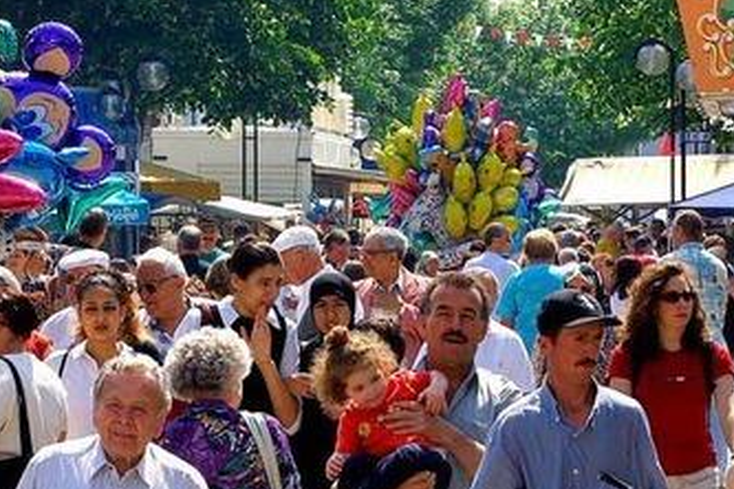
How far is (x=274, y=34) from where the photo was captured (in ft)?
166

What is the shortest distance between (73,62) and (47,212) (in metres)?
0.89

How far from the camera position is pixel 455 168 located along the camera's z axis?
32.2 meters

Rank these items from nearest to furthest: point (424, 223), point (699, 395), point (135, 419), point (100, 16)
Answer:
point (135, 419) → point (699, 395) → point (424, 223) → point (100, 16)

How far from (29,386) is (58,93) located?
385 centimetres

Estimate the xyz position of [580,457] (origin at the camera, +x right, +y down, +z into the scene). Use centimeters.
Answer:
(63, 62, 828)

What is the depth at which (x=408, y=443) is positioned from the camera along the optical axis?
8932 millimetres

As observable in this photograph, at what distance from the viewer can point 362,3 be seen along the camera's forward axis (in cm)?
5419

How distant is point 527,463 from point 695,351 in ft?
11.9

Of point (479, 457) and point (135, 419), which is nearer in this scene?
point (135, 419)

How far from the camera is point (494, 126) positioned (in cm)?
3323

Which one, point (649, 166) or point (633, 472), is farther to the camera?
point (649, 166)

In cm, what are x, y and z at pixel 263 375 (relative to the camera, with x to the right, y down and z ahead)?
(-41, 52, 1122)

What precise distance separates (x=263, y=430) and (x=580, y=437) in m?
1.24

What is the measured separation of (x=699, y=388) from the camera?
38.8 ft

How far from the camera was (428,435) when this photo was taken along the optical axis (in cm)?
890

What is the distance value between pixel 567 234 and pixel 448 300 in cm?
1881

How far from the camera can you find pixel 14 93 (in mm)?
14588

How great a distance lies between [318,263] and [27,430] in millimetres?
3460

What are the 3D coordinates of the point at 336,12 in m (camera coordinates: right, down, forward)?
(-0.58, -4.36, 53.01)

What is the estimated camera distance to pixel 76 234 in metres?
18.3

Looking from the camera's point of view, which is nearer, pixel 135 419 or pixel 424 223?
pixel 135 419

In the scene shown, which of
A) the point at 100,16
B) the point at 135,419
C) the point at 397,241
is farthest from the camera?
the point at 100,16
